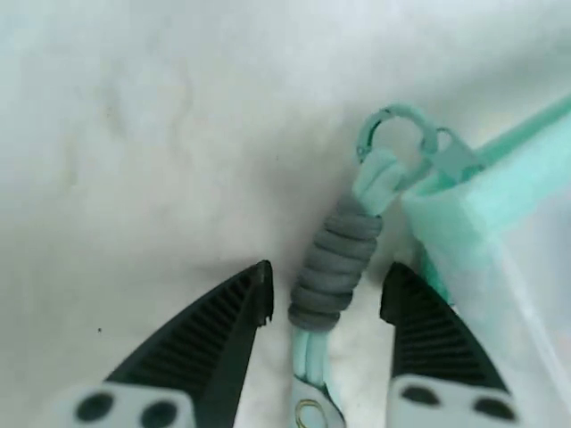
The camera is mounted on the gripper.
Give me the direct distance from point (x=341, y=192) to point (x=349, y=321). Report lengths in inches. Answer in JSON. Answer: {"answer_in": 2}
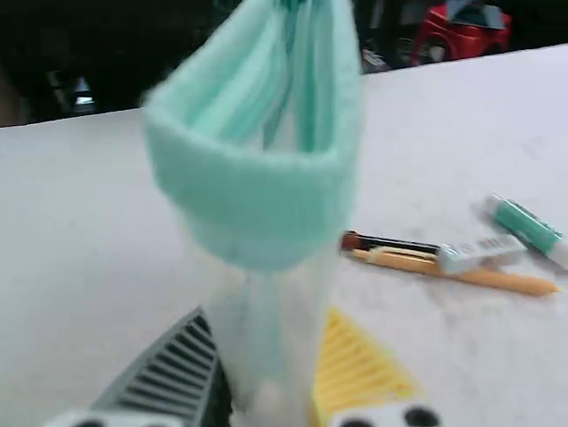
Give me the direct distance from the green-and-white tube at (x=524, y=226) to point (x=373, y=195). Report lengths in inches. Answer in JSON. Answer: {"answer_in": 5}
